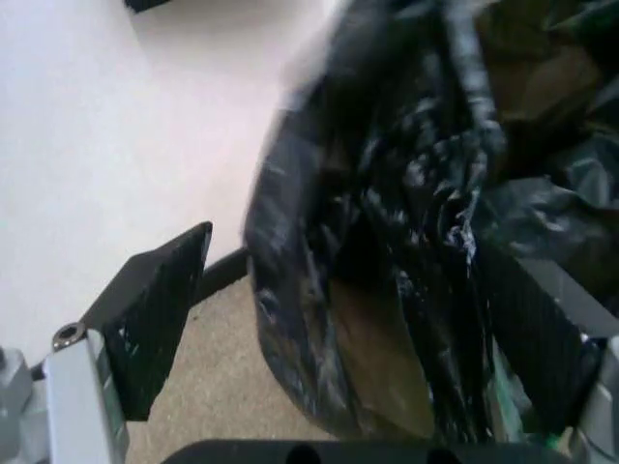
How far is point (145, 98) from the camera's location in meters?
0.481

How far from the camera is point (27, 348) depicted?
51.6 centimetres

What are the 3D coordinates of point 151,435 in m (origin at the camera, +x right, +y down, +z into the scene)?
(-0.240, 0.230, 0.472)

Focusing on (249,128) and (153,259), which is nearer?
(153,259)

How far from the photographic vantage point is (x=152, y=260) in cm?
9.3

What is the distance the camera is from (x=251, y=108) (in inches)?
22.25

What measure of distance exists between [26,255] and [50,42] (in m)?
0.243

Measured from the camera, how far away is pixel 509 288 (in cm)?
9.7

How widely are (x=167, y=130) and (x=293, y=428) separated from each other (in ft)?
1.323

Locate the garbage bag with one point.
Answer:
(388, 242)

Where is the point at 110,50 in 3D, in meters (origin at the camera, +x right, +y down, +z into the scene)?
(-0.283, -0.197, 0.441)

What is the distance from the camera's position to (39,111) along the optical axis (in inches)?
16.77

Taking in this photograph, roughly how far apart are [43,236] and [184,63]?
29.7cm

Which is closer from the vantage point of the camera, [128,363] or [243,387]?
[128,363]

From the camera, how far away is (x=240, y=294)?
2.117 feet

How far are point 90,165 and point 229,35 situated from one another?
0.876 feet

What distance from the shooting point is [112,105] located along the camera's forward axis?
46.4 centimetres

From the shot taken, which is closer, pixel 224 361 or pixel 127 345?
pixel 127 345
